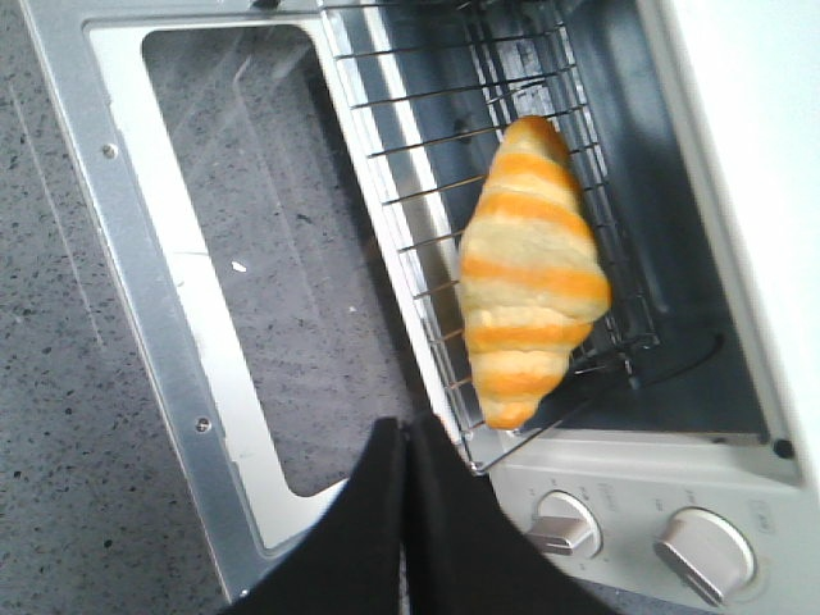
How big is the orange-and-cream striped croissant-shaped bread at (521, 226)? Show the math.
Actual size ≈ 14.0 cm
Edges: (504, 133), (551, 389)
Apparent size = √((551 − 504)² + (389 − 133)²) = 260 px
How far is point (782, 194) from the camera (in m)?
0.260
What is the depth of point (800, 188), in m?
0.273
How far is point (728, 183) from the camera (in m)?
0.231
